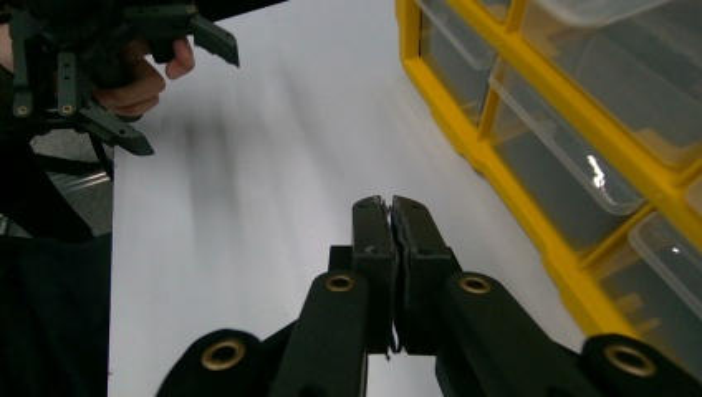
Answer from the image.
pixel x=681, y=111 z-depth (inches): 5.4
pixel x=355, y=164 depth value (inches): 13.0
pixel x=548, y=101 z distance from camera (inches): 7.7
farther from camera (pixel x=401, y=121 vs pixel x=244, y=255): pixel x=401, y=121
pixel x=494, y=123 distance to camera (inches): 10.7
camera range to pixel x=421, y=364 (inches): 9.3
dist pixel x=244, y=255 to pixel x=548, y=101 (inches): 9.5
